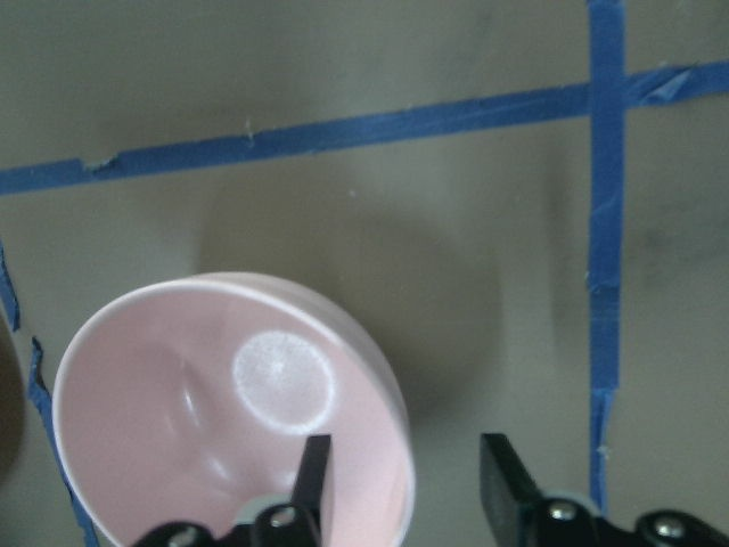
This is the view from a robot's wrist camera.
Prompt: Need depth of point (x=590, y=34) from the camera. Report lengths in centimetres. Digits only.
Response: 15.7

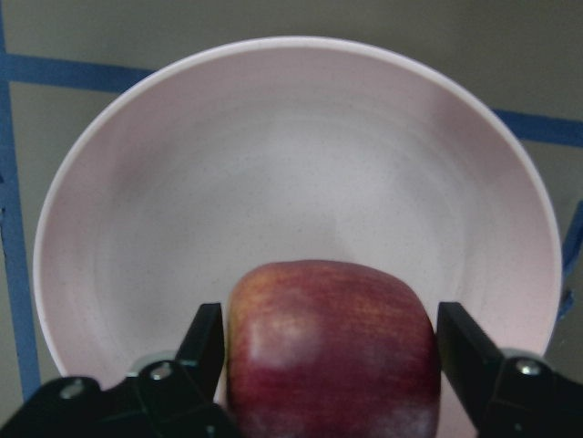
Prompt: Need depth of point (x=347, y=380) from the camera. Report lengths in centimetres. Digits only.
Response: 11.3

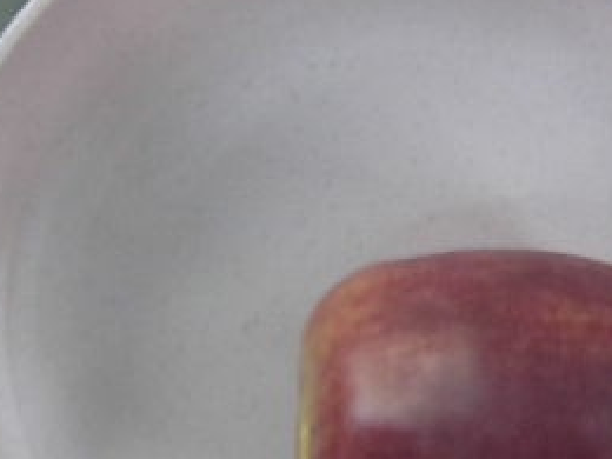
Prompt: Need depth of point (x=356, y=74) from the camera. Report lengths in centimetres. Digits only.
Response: 21.1

